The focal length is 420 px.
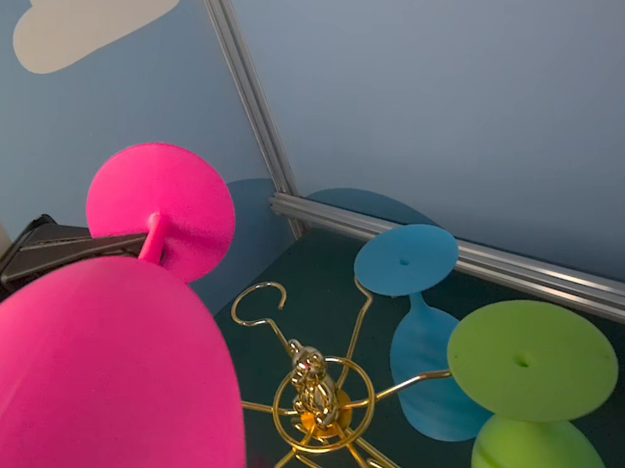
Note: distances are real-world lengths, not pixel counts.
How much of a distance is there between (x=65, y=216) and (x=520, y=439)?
2.263 feet

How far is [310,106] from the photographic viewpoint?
0.784 m

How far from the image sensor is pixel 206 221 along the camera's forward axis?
0.214 m

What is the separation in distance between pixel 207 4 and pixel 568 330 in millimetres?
754

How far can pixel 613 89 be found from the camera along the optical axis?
47.8 cm

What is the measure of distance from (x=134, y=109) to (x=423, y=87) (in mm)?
475

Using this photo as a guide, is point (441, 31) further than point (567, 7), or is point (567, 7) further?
point (441, 31)

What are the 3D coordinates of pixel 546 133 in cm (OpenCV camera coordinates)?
(25.7, -10.6, 54.4)

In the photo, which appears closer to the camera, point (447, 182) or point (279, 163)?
point (447, 182)

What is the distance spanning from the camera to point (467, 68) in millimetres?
559

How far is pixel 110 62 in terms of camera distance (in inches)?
26.57

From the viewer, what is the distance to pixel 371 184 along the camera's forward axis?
0.798 metres

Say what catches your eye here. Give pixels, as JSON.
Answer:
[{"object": "blue glass", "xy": [428, 352]}]

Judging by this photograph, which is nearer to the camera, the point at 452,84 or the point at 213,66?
the point at 452,84

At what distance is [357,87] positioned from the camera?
0.687 metres

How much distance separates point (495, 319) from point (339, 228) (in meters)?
0.584

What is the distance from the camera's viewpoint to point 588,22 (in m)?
0.458

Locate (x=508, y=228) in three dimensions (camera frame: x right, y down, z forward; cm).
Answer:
(26.3, -0.7, 65.6)
